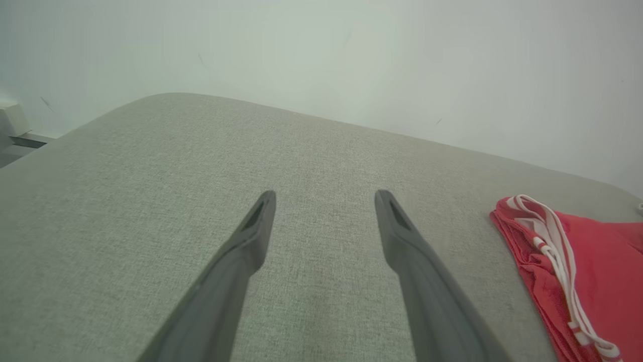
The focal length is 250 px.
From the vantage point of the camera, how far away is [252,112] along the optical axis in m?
0.400

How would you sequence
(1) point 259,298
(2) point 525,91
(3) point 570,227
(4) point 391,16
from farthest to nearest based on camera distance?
(2) point 525,91
(4) point 391,16
(3) point 570,227
(1) point 259,298

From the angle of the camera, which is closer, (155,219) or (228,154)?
(155,219)

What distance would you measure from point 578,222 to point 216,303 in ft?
1.168

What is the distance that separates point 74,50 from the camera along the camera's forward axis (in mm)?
539

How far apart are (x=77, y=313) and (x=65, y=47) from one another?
743mm

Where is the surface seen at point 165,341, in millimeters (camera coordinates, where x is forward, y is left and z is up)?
(50, 34, -32)

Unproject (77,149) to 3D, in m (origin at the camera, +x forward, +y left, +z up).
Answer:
(0.261, 0.278, 0.047)

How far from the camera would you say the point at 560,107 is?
0.566m

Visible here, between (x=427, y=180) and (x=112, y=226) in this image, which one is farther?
(x=427, y=180)

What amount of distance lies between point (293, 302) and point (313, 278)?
0.077ft

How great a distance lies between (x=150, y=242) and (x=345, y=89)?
0.516m

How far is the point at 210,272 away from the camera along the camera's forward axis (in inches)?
2.65

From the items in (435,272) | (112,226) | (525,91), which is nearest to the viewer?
(435,272)

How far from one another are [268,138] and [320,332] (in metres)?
0.246

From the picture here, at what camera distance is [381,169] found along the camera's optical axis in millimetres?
309

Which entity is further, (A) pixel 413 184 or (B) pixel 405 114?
(B) pixel 405 114

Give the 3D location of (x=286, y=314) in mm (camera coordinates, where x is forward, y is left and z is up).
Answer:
(162, 24, -84)

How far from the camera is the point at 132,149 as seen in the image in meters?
0.268

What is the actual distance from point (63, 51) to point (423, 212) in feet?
2.841

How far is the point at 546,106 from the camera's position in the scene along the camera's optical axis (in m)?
0.567

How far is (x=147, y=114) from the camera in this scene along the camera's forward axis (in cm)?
34.5

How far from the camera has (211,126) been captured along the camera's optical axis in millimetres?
332
